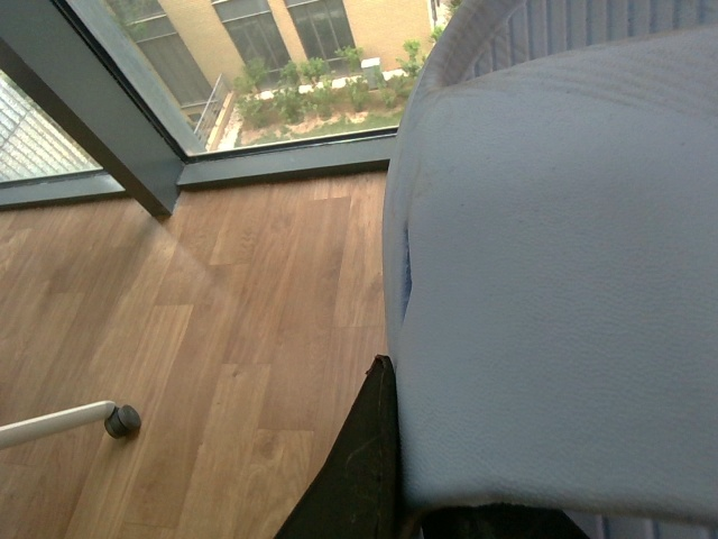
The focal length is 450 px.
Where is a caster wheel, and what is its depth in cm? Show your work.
Pixel: (126, 421)
Opposite edges: (114, 407), (128, 433)
Apparent size = √((128 − 114)² + (433 − 407)²) = 30 px
Real size ≈ 5.4 cm
Depth = focal length × real size / apparent size = 450 × 5.4 / 30 = 81.0 cm
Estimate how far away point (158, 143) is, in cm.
102.4
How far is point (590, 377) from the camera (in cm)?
6.2
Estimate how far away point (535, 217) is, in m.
0.072
